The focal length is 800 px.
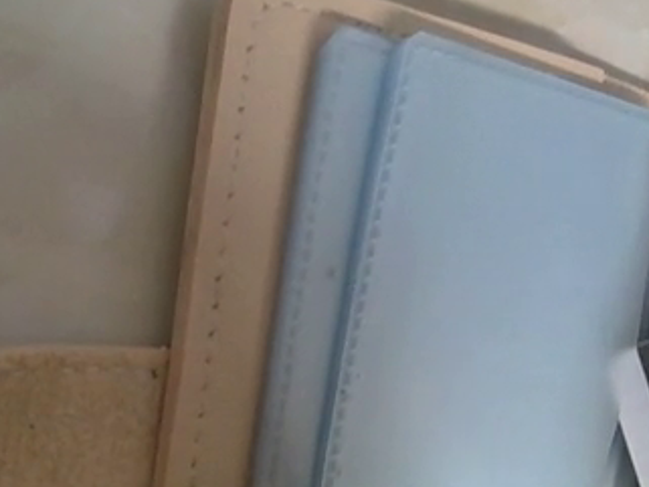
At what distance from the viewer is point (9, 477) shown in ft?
0.26

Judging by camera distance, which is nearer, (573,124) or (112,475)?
(112,475)

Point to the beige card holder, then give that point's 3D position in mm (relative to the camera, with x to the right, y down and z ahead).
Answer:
[223,237], at (-11, -1, 87)

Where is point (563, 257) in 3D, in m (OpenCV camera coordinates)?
(0.032, 0.002, 0.110)

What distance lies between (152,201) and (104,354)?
0.02m

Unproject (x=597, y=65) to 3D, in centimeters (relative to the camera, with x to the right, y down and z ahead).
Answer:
(4.0, -2.6, 12.3)

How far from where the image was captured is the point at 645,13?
128 millimetres

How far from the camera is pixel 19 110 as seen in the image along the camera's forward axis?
0.248 feet

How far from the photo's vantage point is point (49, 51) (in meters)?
0.08

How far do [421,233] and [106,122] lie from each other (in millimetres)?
39

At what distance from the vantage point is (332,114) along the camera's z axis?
90 millimetres

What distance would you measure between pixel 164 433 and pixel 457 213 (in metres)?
0.04

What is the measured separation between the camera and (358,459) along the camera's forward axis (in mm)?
96

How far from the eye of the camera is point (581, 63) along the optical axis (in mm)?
121

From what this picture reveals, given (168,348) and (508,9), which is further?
(508,9)

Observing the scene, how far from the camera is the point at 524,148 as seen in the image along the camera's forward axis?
103 millimetres

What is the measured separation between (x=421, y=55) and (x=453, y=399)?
0.141 feet
